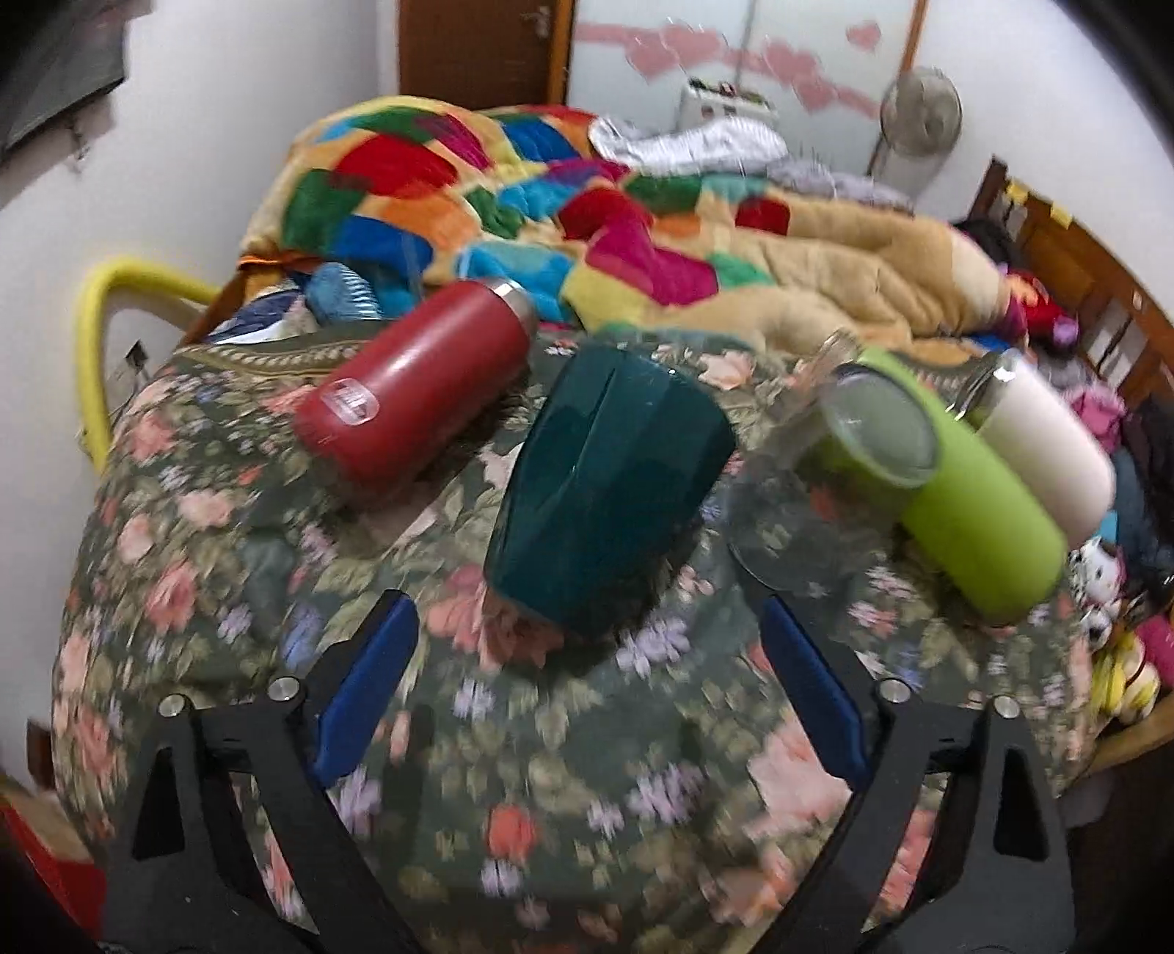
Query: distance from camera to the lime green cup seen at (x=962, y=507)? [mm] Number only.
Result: 156
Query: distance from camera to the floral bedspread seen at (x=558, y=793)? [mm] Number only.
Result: 132
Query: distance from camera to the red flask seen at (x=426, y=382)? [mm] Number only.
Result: 171
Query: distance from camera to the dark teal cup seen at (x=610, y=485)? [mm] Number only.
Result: 131
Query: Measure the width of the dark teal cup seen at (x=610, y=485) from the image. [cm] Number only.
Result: 6.0
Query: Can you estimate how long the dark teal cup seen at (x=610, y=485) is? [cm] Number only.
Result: 8.6
